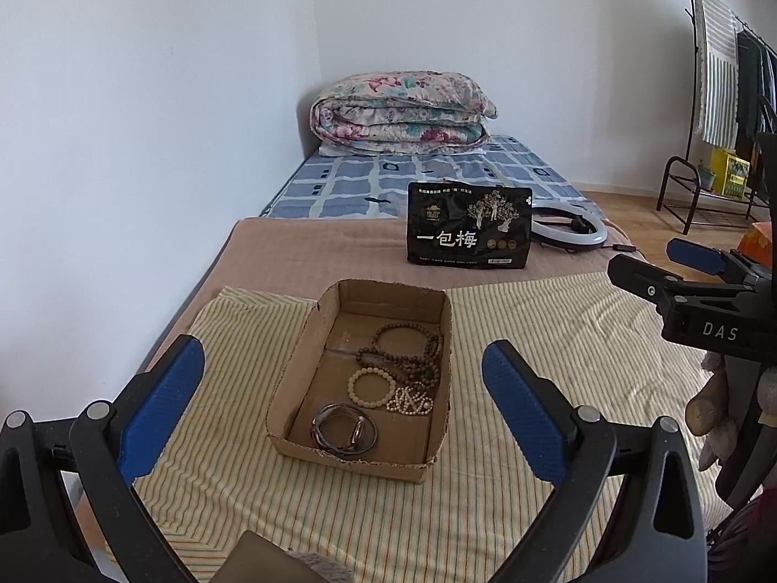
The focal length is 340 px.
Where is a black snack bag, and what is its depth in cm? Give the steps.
Pixel: (468, 229)
Edge pixels: (466, 268), (471, 185)
Span in the image = √((471 - 466)² + (268 - 185)²) = 83 px
Physical span ≈ 15.0 cm
Distance from the camera = focal length · physical span / span in the image = 340 · 15.0 / 83 = 61.4 cm
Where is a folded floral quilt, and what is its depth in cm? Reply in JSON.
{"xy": [399, 111], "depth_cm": 122.3}
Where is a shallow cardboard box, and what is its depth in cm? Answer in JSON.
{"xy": [296, 373], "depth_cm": 37.1}
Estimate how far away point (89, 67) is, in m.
0.30
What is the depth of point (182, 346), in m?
0.10
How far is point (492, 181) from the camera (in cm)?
101.2
